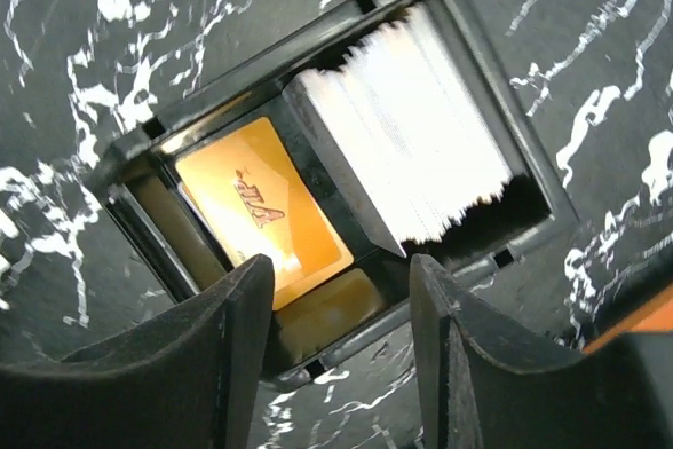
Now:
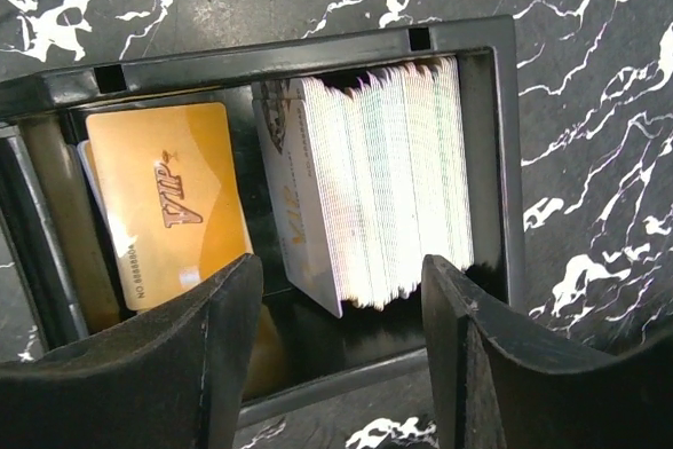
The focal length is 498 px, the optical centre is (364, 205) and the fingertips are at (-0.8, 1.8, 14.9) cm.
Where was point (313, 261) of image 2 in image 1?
[372, 219]
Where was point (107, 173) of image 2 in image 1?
[202, 201]
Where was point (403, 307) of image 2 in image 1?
[461, 232]
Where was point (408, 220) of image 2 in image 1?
[433, 157]
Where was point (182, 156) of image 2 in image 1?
[251, 169]
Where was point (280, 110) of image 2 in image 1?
[301, 105]
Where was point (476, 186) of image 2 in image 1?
[483, 106]
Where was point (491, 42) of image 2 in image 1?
out of view
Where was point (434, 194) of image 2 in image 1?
[450, 129]
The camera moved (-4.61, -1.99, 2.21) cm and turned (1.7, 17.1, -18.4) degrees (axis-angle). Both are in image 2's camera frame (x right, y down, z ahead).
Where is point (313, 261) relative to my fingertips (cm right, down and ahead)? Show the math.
In image 1: (372, 219)
Lens distortion: small
Without the rotation = (372, 219) rotated by (-1.7, -17.1, 18.4) degrees = (214, 212)
Disparity in x = 214 − 313 = -99 px
Pixels from centre = 214 − 364 = -150 px
Depth = (focal length × move right − pixels from centre × move ahead) / disparity = (498 × (-4.61) − (-150) × 2.21) / (-99) = (-2295.78 − (-331.5)) / (-99) = -1964.28 / (-99) = 19.8 cm
Right of the camera = (x − centre x) × depth / focal length = (313 − 364) × 19.8 / 498 = -2.0 cm
Down from the camera = (y − centre y) × depth / focal length = (261 − 205) × 19.8 / 498 = 2.2 cm
From the fingertips = (right, down, depth) − fingertips = (-2.0, 2.2, 19.8) − (-0.8, 1.8, 14.9) = (-1.2, 0.4, 4.9) cm
Would the fingertips close on that exact spot? no
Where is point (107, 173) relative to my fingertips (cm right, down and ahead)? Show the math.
In image 1: (202, 201)
Lens distortion: small
Without the rotation = (202, 201) rotated by (-1.7, -17.1, 18.4) degrees = (26, 131)
Disparity in x = 26 − 107 = -81 px
Pixels from centre = 26 − 364 = -338 px
Depth = (focal length × move right − pixels from centre × move ahead) / disparity = (498 × (-4.61) − (-338) × 2.21) / (-81) = (-2295.78 − (-746.98)) / (-81) = -1548.8 / (-81) = 19.1 cm
Right of the camera = (x − centre x) × depth / focal length = (107 − 364) × 19.1 / 498 = -9.9 cm
Down from the camera = (y − centre y) × depth / focal length = (173 − 205) × 19.1 / 498 = -1.2 cm
From the fingertips = (right, down, depth) − fingertips = (-9.9, -1.2, 19.1) − (-0.8, 1.8, 14.9) = (-9.1, -3.0, 4.2) cm
Would the fingertips close on that exact spot? no
